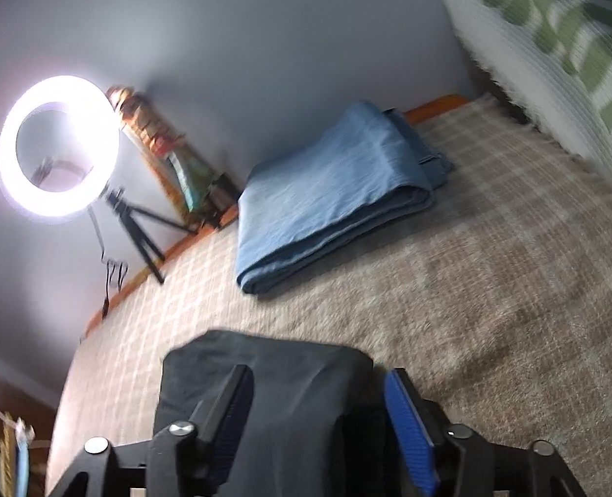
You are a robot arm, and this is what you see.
Euclidean distance pixel (x=107, y=288) to pixel (x=508, y=241) (centimetres) = 77
depth order pixel (x=497, y=222) vs pixel (x=395, y=43) - farther = pixel (x=395, y=43)
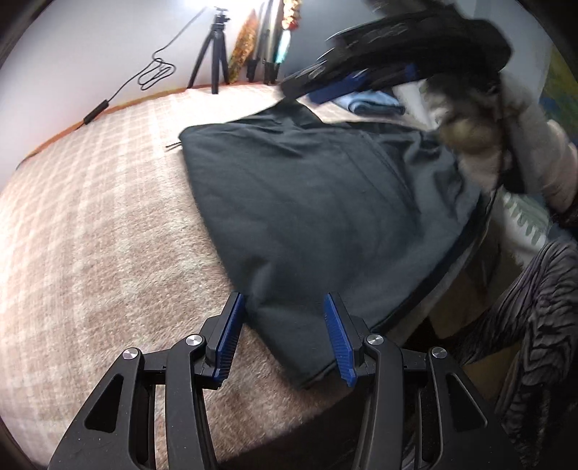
Euclidean distance pixel (x=220, y=134) to pixel (x=145, y=243) (centimetres) = 15
depth order pixel (x=114, y=193) vs pixel (x=220, y=134) - farther = pixel (x=220, y=134)
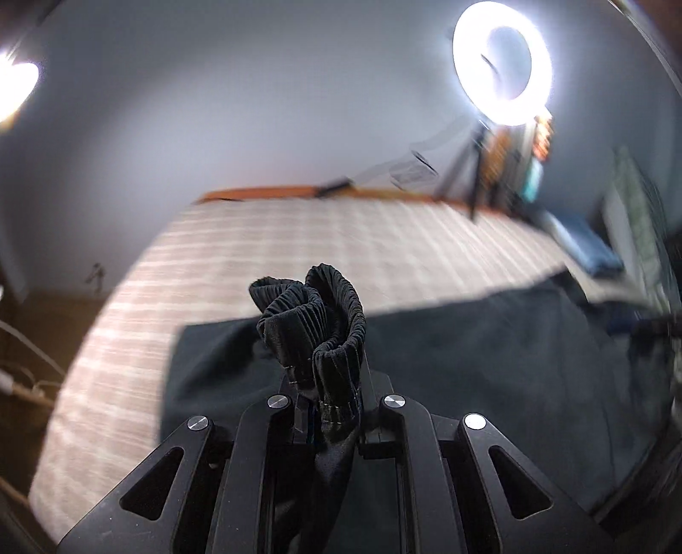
Euclidean distance pixel (x=365, y=163) to pixel (x=159, y=416) (centimetres) = 47
depth order pixel (x=520, y=393) vs pixel (x=249, y=315) - farther = pixel (x=249, y=315)
